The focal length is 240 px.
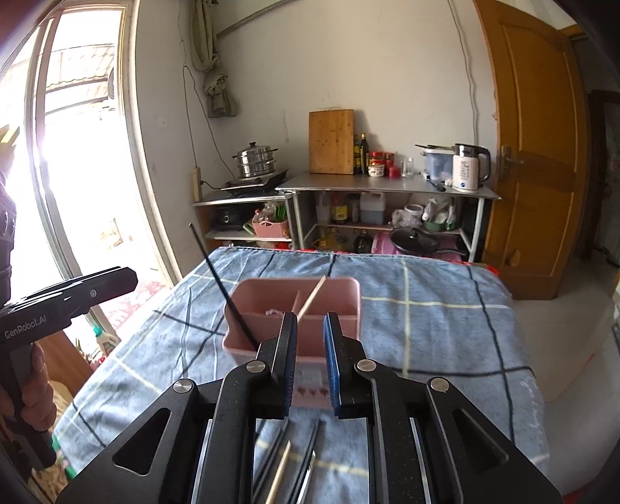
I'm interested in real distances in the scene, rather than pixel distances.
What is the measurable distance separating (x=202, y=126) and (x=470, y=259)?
75.73 inches

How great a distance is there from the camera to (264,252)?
0.642 meters

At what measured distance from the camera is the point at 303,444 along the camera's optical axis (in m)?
0.221

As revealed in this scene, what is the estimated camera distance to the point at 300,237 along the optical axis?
4.634 ft

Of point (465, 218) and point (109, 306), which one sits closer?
point (465, 218)

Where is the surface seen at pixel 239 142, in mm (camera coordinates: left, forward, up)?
(537, 1644, 919)

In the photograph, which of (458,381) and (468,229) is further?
(468,229)

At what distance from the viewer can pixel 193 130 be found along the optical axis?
1.323m

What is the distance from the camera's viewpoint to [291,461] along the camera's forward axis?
202mm

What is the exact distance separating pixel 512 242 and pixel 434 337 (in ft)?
4.129

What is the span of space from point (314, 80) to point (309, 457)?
1795 millimetres

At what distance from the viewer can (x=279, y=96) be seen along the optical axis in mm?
1394

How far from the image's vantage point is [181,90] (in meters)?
1.115

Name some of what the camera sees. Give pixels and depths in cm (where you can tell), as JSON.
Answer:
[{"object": "black chopstick", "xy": [223, 291]}, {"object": "wooden chopstick", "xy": [312, 296]}, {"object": "pink divided holder", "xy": [341, 295], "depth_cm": 28.1}, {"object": "window", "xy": [78, 155]}]

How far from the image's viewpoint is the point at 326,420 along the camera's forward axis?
9.75 inches

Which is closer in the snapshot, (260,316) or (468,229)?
(260,316)

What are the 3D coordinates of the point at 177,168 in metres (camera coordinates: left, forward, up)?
(0.844, 1.284, 0.591)

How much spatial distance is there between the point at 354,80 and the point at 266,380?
167.8cm
